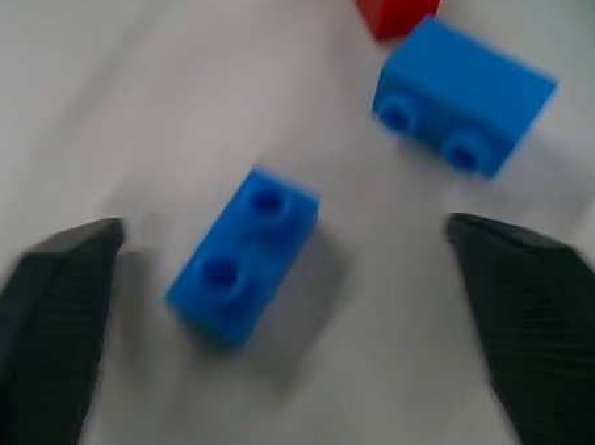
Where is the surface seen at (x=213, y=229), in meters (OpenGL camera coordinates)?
(-0.016, -0.001, -0.098)

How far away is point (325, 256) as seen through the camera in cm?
10.9

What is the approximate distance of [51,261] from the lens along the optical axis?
0.07 meters

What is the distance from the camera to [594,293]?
0.228 feet

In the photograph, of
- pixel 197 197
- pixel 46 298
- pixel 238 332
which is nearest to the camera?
pixel 46 298

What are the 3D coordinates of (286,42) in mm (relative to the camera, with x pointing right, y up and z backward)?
(-3, 47, -133)

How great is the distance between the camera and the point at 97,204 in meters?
0.11

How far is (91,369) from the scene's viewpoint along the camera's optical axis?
80 mm

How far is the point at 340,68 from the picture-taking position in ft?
0.43

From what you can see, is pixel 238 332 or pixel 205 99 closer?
pixel 238 332

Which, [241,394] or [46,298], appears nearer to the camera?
[46,298]

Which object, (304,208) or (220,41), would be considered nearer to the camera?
(304,208)

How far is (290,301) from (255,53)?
66 millimetres

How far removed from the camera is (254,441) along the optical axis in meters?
0.09

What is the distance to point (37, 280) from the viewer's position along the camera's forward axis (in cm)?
6.7

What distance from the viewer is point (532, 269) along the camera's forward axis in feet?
0.24

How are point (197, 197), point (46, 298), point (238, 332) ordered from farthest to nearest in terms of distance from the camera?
point (197, 197), point (238, 332), point (46, 298)

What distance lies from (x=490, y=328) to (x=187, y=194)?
65mm

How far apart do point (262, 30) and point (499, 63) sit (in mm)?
60

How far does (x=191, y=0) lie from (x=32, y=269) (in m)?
0.10

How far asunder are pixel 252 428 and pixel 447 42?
89mm

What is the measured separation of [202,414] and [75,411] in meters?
0.03

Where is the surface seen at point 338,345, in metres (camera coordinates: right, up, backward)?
(0.008, -0.023, -0.101)
